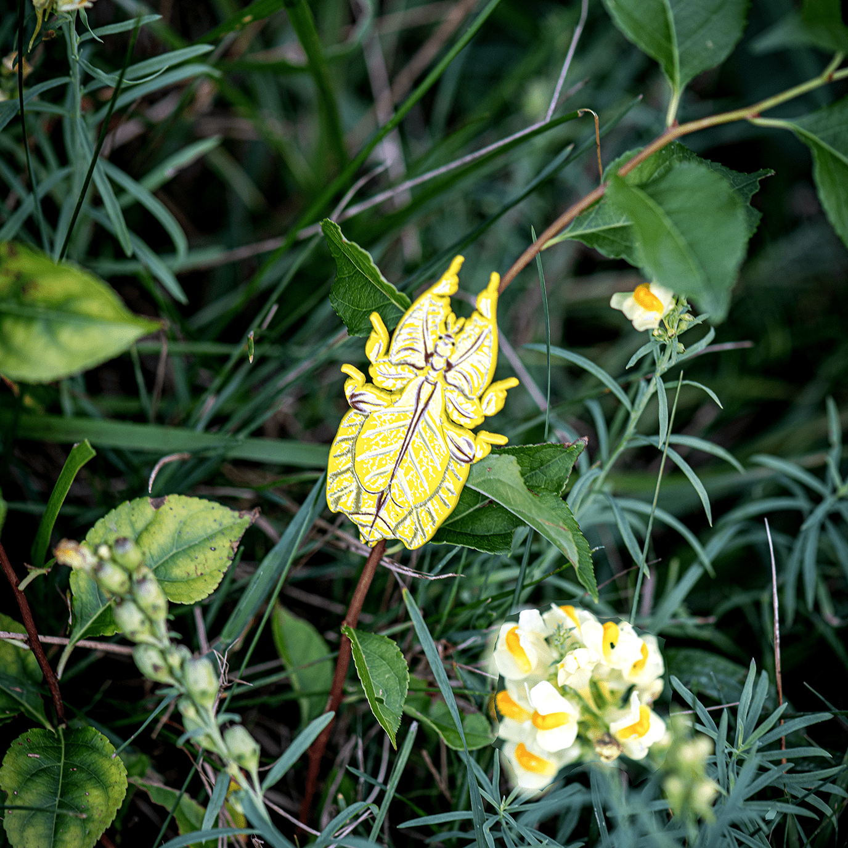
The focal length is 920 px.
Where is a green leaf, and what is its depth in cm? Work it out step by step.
Pixel: (177, 540)
Edges: (94, 525), (235, 552)
Span in pixels = √((235 - 94)² + (552 - 525)²) = 144 px
Physical span ≈ 3.6 cm
Distance = focal length · physical span / span in pixels = 920 · 3.6 / 144 = 23.0 cm
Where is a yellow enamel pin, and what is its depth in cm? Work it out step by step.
Pixel: (418, 416)
Edges: (367, 543), (461, 259)
Span in pixels = √((461 - 367)² + (543 - 259)²) = 299 px
Physical span ≈ 6.6 cm
Distance = focal length · physical span / span in pixels = 920 · 6.6 / 299 = 20.3 cm
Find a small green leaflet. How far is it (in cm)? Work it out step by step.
Pixel: (381, 676)
Edges: (366, 633), (396, 750)
Span in pixels = √((396 - 366)² + (750 - 633)²) = 121 px
Physical span ≈ 2.8 cm
Distance = focal length · physical span / span in pixels = 920 · 2.8 / 121 = 21.3 cm
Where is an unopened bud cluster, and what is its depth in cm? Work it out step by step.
Pixel: (159, 646)
Edges: (69, 539), (256, 782)
Span in pixels = √((256 - 69)² + (782 - 539)²) = 307 px
Physical span ≈ 5.9 cm
Distance = focal length · physical span / span in pixels = 920 · 5.9 / 307 = 17.7 cm
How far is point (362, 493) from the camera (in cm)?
20.3
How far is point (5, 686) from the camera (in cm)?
22.2
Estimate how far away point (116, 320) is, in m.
0.169
